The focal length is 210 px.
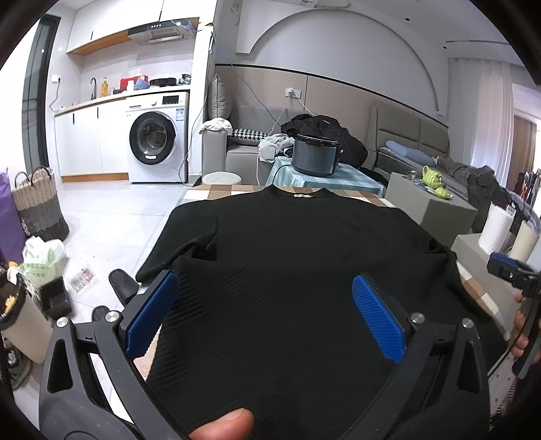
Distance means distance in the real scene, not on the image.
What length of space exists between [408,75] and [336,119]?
6.869 feet

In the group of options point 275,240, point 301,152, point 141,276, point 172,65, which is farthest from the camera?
point 172,65

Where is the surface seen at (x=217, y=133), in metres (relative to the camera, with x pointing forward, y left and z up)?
(1.943, 0.445, 0.808)

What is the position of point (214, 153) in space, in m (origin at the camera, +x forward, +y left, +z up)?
(2.019, 0.483, 0.618)

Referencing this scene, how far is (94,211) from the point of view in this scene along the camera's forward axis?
1.62 metres

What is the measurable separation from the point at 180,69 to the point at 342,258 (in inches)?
121.15

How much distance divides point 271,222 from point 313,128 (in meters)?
2.08

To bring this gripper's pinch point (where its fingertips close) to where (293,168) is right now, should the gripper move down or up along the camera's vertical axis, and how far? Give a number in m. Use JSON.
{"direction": "up", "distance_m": 0.414}

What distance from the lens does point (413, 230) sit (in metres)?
0.65

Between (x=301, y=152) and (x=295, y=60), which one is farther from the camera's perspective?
(x=295, y=60)

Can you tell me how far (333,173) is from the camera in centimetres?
161.6

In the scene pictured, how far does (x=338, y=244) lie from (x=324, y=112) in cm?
270.0

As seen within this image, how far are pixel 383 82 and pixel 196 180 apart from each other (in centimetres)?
333.3

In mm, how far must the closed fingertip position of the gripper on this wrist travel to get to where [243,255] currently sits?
349

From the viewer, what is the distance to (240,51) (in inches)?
88.85

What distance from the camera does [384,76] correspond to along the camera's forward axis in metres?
2.47

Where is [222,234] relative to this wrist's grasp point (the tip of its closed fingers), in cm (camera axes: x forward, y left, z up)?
(40.6, 10.2, -1.7)

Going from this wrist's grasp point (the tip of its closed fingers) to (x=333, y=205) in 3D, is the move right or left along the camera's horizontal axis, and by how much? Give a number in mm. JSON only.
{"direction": "right", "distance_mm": 276}

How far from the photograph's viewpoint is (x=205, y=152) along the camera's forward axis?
6.597 ft

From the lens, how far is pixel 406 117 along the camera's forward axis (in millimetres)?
2637

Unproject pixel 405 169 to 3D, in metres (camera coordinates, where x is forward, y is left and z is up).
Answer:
(2.296, -1.963, 0.611)

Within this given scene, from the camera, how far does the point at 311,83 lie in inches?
97.03

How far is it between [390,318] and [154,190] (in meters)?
2.51

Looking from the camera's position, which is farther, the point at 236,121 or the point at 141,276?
the point at 236,121

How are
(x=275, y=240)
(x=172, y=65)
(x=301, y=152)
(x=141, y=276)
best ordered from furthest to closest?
(x=172, y=65) → (x=301, y=152) → (x=275, y=240) → (x=141, y=276)

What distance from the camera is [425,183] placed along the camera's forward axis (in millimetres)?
1126

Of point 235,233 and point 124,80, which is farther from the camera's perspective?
point 124,80
